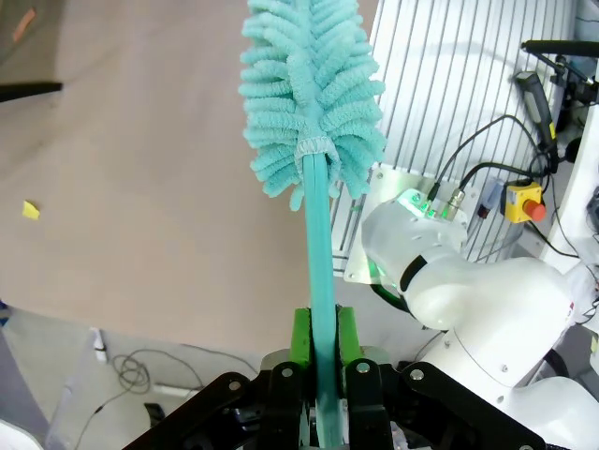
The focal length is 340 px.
For this image, determine the depth of point (205, 324).
Answer:
52.1 cm
What distance is there between point (543, 112) and point (182, 241)?
Answer:
70.1 cm
Work out how far point (113, 163) is from point (205, 324).
Answer:
28.6 cm
Identify whichever of point (67, 97) and point (543, 112) lies farther from the camera.
Answer:
Point (543, 112)
So how far away from us is point (182, 241) in this picture?
Answer:
45.7 cm
What's the depth to point (424, 64)?
Answer:
51.9 cm
So how far is point (67, 97) from point (424, 64)?
Answer:
56.3 cm
Compute the depth of point (300, 327) in camera coordinates.
Answer:
13.0 cm
